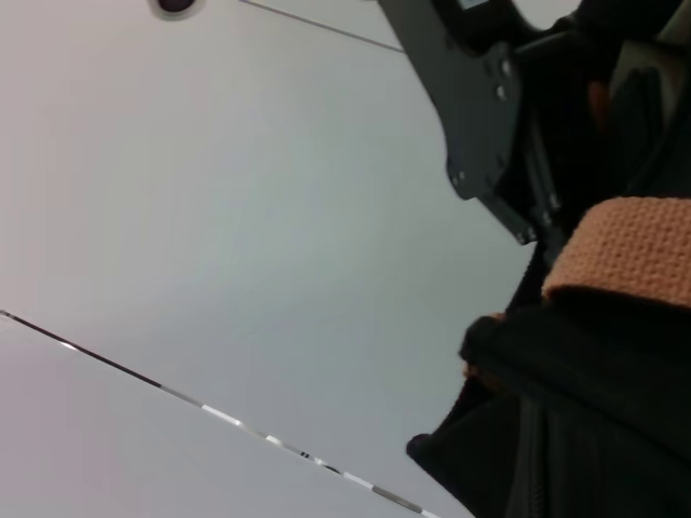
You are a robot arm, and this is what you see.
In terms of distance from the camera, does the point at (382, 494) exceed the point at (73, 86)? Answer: no
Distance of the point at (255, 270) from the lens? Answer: approx. 62 cm
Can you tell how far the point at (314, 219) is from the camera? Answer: approx. 64 cm
